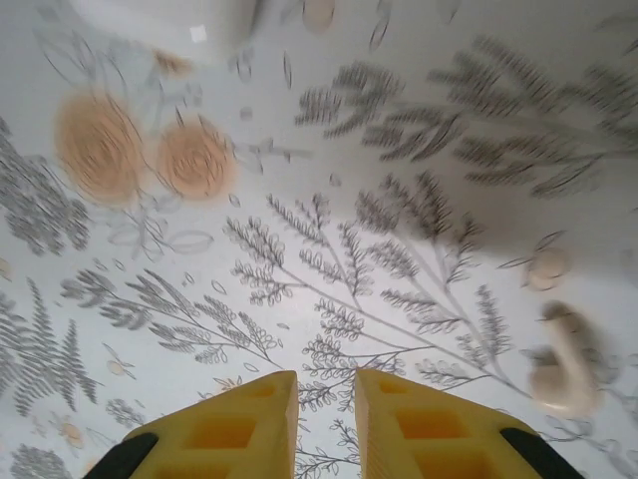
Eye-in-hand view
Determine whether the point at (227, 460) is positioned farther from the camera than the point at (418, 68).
no
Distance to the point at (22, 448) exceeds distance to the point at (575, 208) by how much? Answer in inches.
about 5.2 in
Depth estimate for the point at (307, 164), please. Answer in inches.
about 4.9 in
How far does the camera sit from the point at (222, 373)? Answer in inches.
about 6.6 in
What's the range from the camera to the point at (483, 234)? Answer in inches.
about 4.6 in
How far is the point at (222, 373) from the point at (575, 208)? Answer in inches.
about 5.7 in
